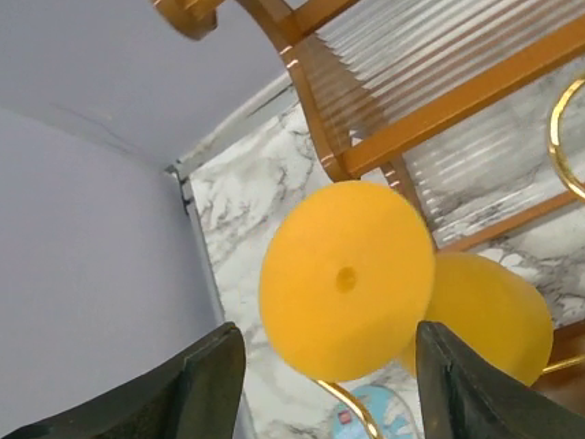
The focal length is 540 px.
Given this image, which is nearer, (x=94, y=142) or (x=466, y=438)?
(x=466, y=438)

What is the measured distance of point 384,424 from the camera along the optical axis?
45.7cm

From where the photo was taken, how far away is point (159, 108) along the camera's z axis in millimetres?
629

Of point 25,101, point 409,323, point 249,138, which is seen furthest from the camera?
point 249,138

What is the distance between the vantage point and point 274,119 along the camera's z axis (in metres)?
0.618

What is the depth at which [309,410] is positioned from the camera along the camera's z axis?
1.654ft

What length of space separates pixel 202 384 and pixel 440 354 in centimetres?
5.1

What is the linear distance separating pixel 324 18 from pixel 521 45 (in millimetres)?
188

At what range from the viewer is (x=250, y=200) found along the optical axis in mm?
608

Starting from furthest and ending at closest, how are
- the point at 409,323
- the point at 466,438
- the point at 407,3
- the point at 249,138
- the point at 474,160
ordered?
the point at 249,138 → the point at 407,3 → the point at 474,160 → the point at 409,323 → the point at 466,438

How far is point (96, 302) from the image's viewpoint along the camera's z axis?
0.526 meters

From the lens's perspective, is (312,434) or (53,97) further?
(53,97)

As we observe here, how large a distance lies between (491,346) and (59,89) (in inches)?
19.54

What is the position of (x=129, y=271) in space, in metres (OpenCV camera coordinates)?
(-0.170, 0.056, 0.581)

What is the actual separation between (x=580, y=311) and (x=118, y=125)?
0.511 m

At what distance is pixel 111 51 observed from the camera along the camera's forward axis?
0.544 metres

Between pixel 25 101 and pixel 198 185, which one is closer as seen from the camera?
pixel 25 101

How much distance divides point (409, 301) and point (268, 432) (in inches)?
15.71

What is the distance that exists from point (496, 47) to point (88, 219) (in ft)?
1.412

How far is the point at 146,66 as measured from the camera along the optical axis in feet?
1.876

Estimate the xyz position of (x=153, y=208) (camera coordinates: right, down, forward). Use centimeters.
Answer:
(-16.3, -1.2, 66.5)

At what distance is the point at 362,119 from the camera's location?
0.417m

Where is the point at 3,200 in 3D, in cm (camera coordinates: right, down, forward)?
(-25.3, -1.5, 50.5)
